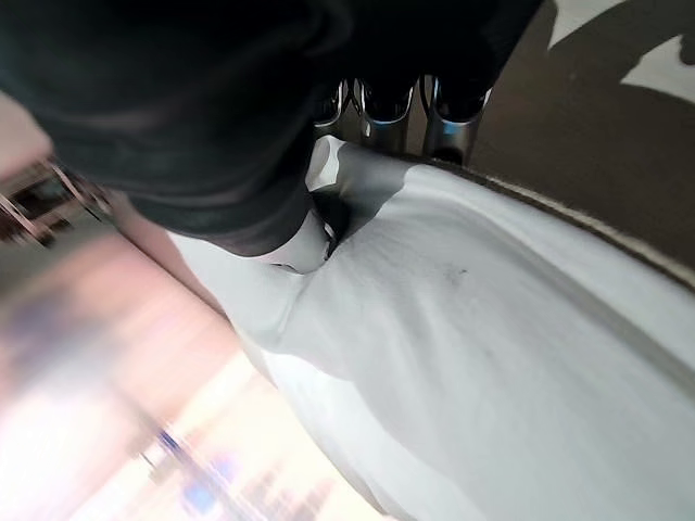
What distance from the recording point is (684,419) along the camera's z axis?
0.310 ft

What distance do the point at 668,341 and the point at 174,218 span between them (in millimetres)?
148

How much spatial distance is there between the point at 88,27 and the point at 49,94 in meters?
0.013

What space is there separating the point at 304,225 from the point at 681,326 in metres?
0.121

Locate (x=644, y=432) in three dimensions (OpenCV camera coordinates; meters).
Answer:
(0.092, 0.046, 0.100)

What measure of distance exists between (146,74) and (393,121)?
7.8 centimetres

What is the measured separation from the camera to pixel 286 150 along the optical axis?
0.249 ft

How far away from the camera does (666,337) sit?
10.6cm

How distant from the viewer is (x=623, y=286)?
0.338 ft

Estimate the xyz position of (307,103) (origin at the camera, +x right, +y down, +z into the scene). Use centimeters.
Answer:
(-0.5, -3.6, 7.2)

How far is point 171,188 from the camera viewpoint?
0.068 metres

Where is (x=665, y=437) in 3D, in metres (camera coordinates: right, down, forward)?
(0.096, 0.047, 0.097)

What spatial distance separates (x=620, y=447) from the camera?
0.102 m

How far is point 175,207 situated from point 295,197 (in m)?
0.028

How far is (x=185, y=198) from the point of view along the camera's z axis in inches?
2.84

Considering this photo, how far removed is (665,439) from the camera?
0.097m

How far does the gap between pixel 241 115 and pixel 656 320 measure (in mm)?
132

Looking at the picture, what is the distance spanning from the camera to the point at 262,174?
7.4 cm
